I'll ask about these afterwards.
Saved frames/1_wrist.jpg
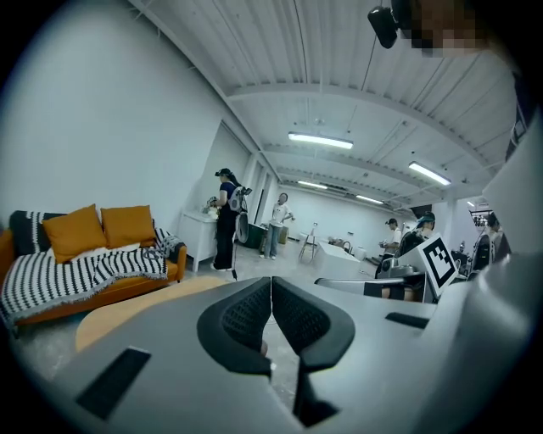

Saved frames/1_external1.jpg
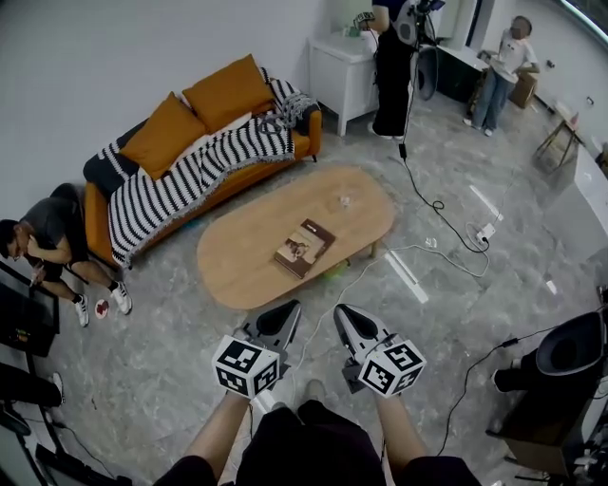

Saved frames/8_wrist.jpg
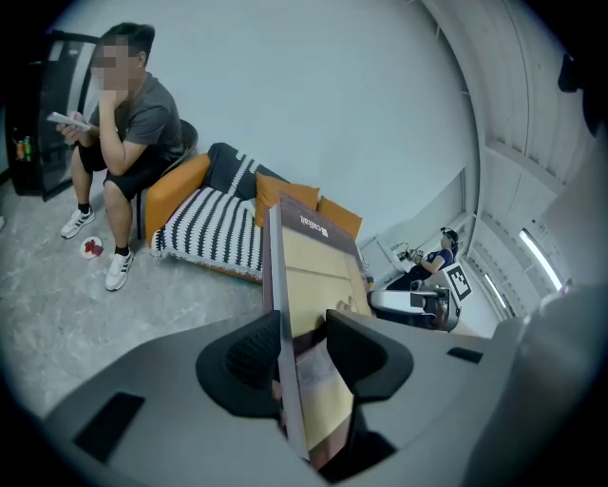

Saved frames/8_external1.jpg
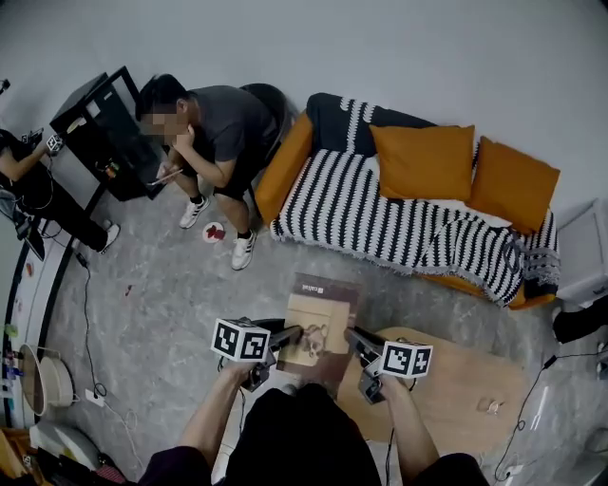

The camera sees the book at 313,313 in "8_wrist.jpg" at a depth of 11 cm.
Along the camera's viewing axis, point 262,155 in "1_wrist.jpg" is 404 cm out.
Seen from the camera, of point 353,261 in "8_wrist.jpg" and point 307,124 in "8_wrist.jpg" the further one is point 307,124 in "8_wrist.jpg".
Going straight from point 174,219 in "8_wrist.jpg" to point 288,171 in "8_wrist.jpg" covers 89 cm.
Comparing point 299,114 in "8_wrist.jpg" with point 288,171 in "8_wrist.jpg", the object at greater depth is point 288,171 in "8_wrist.jpg".
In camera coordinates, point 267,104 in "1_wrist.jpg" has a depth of 194 cm.
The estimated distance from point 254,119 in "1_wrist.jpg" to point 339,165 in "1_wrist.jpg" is 281 cm.
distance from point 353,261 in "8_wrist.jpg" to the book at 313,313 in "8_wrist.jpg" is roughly 8 cm
